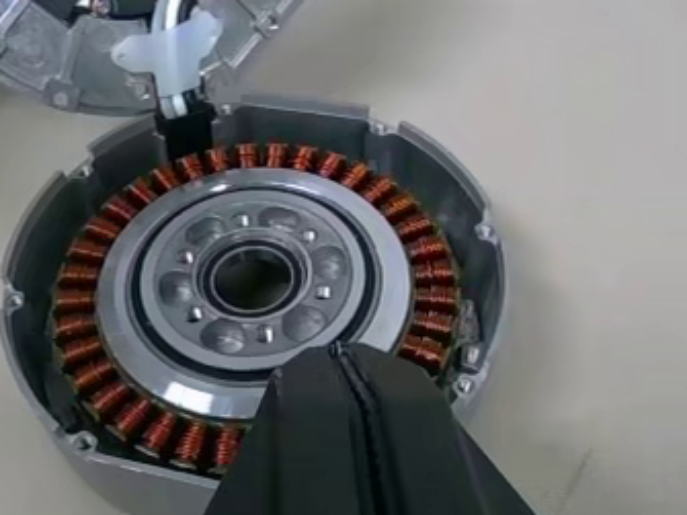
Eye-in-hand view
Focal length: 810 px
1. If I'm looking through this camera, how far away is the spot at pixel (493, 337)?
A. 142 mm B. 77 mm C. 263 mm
A
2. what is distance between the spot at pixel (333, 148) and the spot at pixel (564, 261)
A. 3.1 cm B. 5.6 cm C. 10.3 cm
B
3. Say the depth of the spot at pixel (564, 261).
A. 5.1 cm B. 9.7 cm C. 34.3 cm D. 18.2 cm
D
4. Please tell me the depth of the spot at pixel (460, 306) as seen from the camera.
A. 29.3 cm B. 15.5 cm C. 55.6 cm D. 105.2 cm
B
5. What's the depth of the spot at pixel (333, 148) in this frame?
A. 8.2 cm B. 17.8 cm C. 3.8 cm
B
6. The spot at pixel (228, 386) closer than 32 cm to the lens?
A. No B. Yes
B
